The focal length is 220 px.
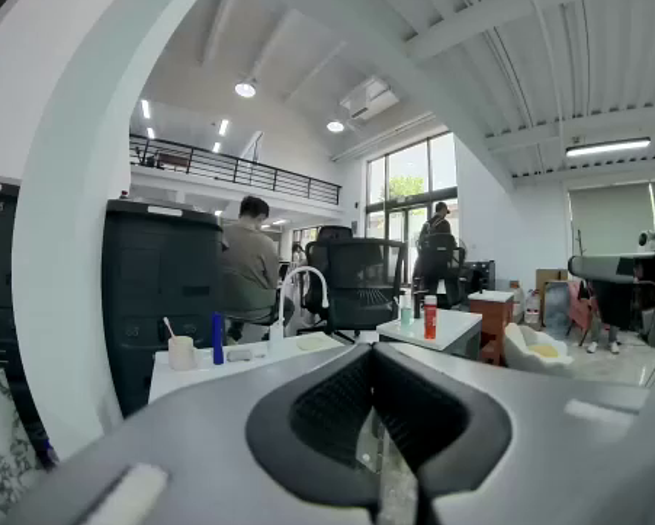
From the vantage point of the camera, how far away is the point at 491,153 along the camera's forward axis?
235.0 cm

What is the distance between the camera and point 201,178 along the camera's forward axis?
5.13m

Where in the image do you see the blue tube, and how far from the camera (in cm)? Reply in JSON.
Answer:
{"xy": [218, 342], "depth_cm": 72.3}

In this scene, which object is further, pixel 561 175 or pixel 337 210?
pixel 337 210

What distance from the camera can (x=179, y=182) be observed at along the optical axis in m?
4.90

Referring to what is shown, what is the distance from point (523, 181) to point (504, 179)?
0.76 meters

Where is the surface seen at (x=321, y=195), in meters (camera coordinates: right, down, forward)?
(-0.246, -2.333, 7.488)

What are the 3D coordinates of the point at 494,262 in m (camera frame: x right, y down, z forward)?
(3.323, 0.077, 3.605)

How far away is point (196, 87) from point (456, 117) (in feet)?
20.75

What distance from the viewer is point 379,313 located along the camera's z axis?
1381mm

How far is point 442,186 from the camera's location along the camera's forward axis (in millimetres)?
4889

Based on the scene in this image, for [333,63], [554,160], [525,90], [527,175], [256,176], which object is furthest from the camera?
[256,176]

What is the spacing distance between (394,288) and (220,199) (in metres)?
5.94

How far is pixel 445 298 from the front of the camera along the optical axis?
2.16 m

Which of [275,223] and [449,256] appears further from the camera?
[275,223]

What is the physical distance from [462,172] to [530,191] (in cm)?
167.8

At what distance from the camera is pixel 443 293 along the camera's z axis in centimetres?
216.6

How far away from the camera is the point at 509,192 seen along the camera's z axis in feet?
11.41
